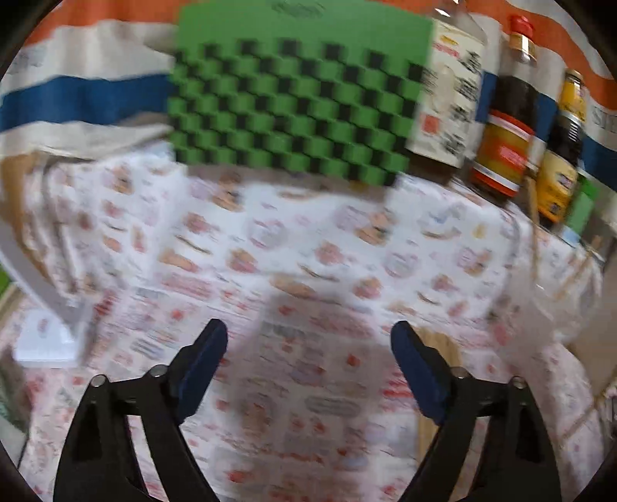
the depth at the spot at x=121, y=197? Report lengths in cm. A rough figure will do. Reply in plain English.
About 20 centimeters from the camera.
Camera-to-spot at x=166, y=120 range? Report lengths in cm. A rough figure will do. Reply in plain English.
Its depth is about 20 centimeters.
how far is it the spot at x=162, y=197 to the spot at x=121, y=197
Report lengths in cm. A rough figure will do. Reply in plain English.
About 7 centimeters.
